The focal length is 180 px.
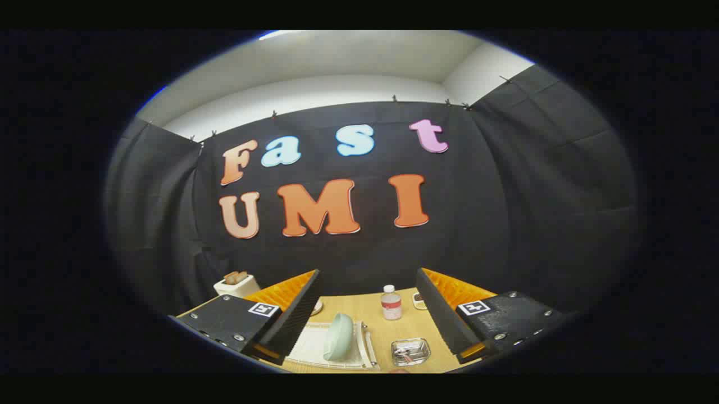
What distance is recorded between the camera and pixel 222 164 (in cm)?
74.7

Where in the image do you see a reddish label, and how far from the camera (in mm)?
(390,305), 456 mm

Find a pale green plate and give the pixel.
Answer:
[339, 335]

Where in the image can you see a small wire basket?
(410,352)

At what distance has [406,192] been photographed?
742mm

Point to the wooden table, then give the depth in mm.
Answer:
[388, 331], 419 mm

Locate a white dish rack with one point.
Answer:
(314,349)

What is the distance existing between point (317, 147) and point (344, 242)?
486 millimetres

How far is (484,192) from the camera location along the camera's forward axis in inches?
29.13

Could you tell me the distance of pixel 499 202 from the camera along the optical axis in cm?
73.3

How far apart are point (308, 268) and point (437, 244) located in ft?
1.859

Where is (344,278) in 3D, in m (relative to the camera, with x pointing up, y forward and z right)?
(-0.333, 0.727, -0.082)

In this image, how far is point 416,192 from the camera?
74.3cm

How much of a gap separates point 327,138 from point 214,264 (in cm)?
97.4

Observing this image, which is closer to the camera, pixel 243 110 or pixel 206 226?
pixel 206 226

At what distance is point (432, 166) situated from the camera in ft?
2.461

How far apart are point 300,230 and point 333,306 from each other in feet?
1.227

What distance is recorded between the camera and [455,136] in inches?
30.03

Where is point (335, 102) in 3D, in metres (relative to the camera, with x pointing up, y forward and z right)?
(0.738, 0.929, -0.175)

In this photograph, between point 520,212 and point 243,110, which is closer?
point 520,212

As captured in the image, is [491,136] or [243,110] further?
[243,110]

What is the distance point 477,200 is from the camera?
0.741 m
